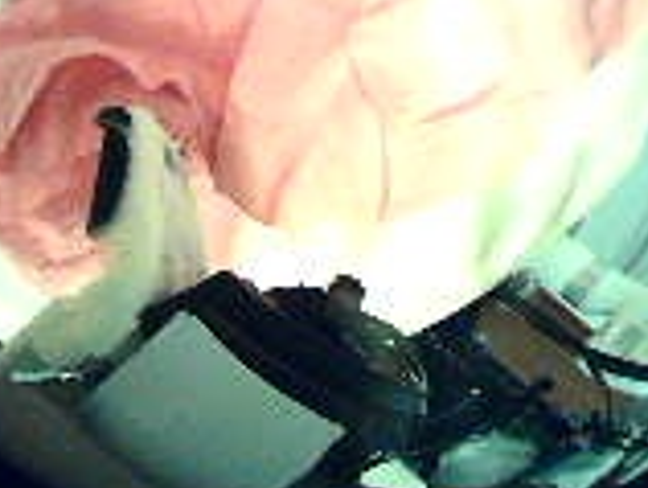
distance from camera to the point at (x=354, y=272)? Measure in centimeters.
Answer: 30.5 cm
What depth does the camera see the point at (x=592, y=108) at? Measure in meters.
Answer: 0.299 m
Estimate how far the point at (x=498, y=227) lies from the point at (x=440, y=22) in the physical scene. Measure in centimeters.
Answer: 30.1 cm
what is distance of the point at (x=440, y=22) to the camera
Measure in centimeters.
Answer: 11.5 cm
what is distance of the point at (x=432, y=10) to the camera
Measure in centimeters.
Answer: 11.0 cm
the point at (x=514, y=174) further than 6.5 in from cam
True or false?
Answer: True
